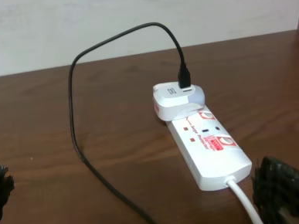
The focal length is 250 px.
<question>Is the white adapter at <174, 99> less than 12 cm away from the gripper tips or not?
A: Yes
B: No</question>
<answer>B</answer>
